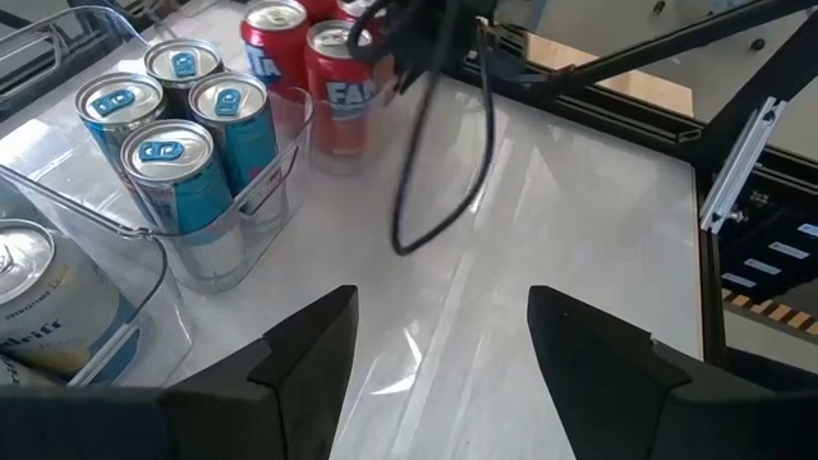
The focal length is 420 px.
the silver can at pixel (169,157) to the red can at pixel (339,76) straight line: 16.2 cm.
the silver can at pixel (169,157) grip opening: 4.7 cm.
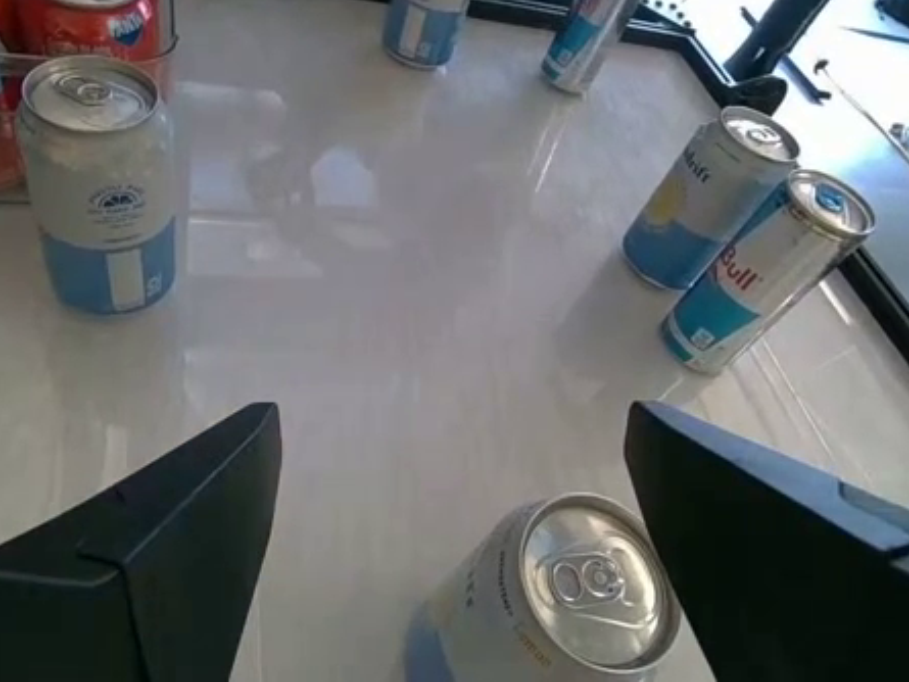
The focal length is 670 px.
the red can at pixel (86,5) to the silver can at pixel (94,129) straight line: 9.1 cm.
